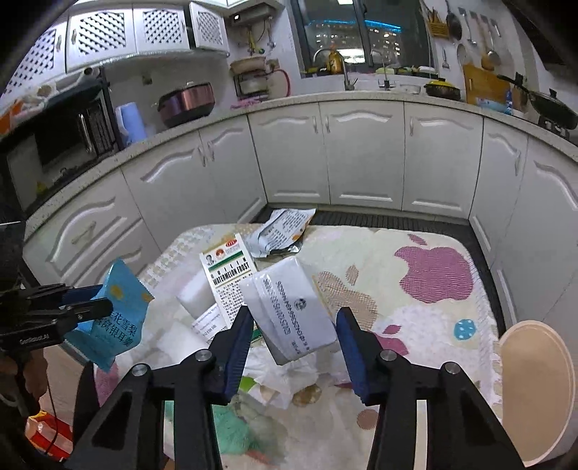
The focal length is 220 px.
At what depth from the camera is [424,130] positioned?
0.858 metres

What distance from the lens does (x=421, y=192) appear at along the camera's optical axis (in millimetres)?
1097

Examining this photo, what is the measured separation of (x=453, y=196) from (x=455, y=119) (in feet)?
1.513

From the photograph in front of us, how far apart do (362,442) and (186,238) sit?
1.547 feet

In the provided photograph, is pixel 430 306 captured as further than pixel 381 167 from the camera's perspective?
No

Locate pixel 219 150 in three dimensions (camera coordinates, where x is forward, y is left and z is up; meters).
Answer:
(1.011, 0.369, 0.546)

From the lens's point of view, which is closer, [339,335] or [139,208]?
[339,335]

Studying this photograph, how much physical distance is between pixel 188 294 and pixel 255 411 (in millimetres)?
147

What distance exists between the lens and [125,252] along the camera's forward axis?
632mm

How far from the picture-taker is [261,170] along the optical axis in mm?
1408

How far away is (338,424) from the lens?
152 millimetres

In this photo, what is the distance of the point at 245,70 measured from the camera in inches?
47.62

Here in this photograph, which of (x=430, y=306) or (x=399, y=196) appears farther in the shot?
(x=399, y=196)

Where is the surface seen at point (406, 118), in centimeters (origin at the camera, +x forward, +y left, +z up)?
(86.1, -58.9, 70.0)

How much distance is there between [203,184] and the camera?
0.959 m

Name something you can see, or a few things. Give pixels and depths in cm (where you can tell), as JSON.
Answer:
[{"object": "patterned cloth", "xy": [434, 325], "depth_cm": 20.5}, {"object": "white carton", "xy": [291, 313], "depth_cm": 11.4}, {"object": "watermelon frost box", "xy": [229, 278], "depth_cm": 20.7}, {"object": "cream bin", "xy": [535, 394]}]

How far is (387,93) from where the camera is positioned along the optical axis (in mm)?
807

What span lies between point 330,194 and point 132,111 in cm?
125.2
